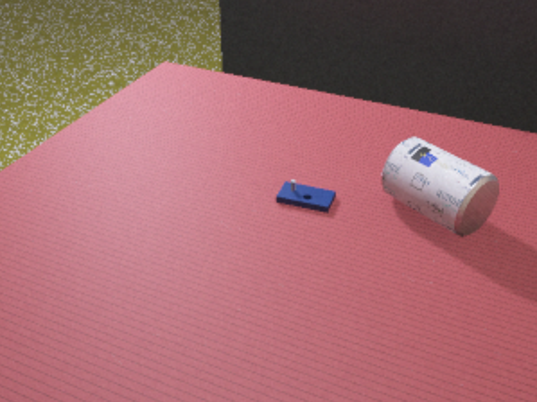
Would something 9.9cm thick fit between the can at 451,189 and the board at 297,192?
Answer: No.
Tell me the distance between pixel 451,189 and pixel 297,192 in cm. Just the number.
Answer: 17.8
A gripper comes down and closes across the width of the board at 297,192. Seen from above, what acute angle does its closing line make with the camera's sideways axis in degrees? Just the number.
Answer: 70
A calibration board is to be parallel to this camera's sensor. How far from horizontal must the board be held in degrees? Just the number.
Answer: 54
